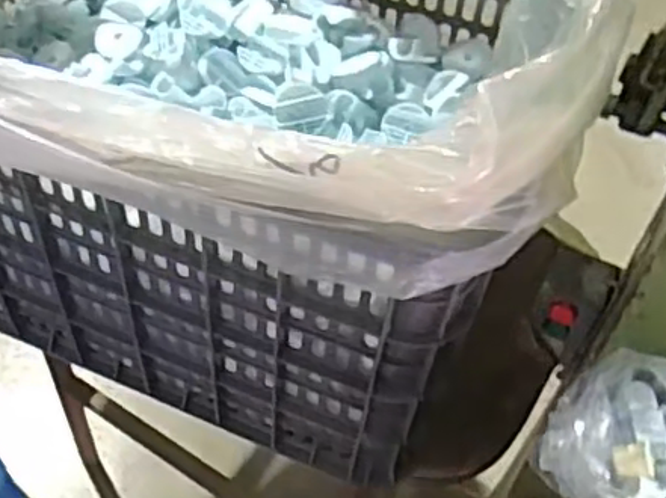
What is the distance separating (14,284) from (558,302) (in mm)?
492

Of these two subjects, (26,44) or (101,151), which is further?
(26,44)

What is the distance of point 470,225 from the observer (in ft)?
1.707

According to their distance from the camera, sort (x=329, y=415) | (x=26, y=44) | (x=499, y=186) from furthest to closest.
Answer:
(x=26, y=44) > (x=329, y=415) > (x=499, y=186)

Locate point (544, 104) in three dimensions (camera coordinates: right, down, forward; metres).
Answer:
(0.124, -0.086, 0.535)

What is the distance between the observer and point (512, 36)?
64.4 centimetres

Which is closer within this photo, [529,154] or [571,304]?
[529,154]

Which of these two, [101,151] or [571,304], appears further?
[571,304]

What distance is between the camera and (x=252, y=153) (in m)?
0.507

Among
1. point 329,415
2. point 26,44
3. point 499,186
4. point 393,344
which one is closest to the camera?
point 499,186

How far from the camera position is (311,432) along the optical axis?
2.695ft

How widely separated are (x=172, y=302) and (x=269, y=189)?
0.758 ft

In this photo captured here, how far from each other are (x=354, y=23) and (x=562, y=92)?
364 millimetres

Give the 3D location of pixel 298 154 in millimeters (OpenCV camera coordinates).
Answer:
(-21, -54, 501)

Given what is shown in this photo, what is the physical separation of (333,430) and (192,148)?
1.208 feet

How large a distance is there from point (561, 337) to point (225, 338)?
0.888 ft

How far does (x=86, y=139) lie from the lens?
526 millimetres

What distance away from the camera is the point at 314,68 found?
0.840 metres

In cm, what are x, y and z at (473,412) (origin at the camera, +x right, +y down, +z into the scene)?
(16.3, 19.3, 105.4)

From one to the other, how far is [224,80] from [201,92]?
1.16 inches

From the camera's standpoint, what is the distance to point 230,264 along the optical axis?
63.2 centimetres

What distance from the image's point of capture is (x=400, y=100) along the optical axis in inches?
32.67

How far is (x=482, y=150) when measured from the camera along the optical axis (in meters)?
0.495
